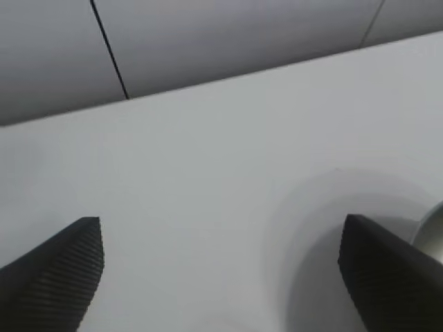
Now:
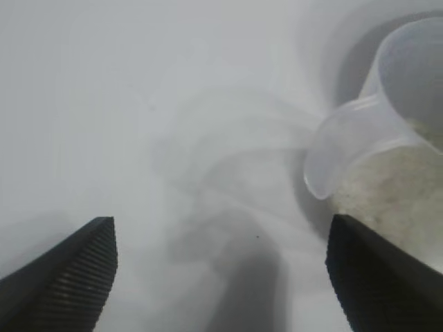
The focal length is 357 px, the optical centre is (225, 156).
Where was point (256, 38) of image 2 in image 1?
[222, 253]
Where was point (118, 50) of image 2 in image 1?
[126, 274]
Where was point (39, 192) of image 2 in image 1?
out of view
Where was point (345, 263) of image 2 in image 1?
on the gripper
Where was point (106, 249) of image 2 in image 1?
on the gripper
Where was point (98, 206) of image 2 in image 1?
out of view
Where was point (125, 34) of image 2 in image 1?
[129, 257]
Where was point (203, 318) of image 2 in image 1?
out of view
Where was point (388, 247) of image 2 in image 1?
on the gripper
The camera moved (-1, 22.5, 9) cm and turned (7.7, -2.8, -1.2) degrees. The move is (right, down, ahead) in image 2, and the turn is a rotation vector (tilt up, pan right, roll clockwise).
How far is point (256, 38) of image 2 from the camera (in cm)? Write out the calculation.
Match in image 1: (222, 253)
Lens distortion: small
With the camera's turn undone = (222, 253) rotated by (-7.7, 2.8, 1.2) degrees = (237, 307)
Disparity in y = 307 − 38 = 269 px
Pixels from centre = 307 − 156 = 151 px
Depth = (focal length × move down − pixels from centre × move ahead) / disparity = (357 × 22.5 − 151 × 9) / 269 = (8032.5 − 1359) / 269 = 6673.5 / 269 = 24.8 cm
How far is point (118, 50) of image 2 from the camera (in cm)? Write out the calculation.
Match in image 1: (126, 274)
Lens distortion: small
With the camera's turn undone = (126, 274) rotated by (-7.7, 2.8, 1.2) degrees = (137, 326)
Disparity in y = 326 − 50 = 276 px
Pixels from centre = 326 − 156 = 170 px
Depth = (focal length × move down − pixels from centre × move ahead) / disparity = (357 × 22.5 − 170 × 9) / 276 = (8032.5 − 1530) / 276 = 6502.5 / 276 = 23.6 cm
